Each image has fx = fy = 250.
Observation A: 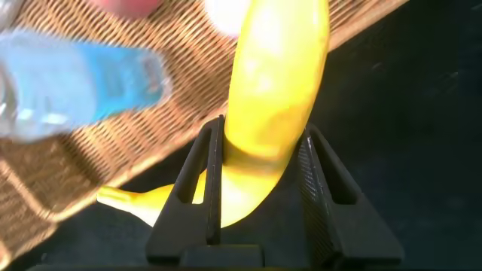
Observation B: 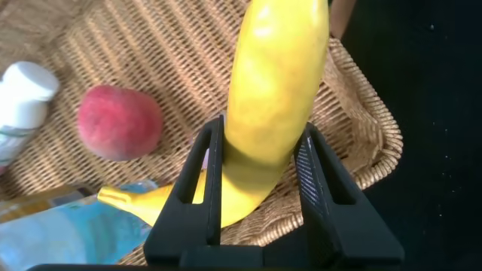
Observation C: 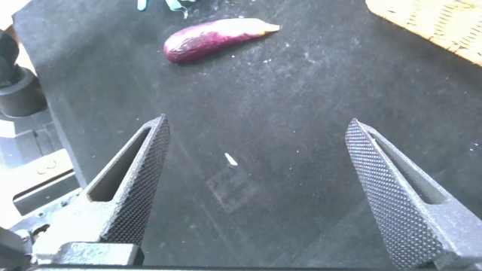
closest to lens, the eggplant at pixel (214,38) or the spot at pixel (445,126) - The spot at pixel (445,126).
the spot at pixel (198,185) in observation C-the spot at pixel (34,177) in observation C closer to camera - The spot at pixel (198,185) in observation C.
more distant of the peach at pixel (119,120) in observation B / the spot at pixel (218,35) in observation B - The spot at pixel (218,35) in observation B.
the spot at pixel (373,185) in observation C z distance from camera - 10.7 cm.
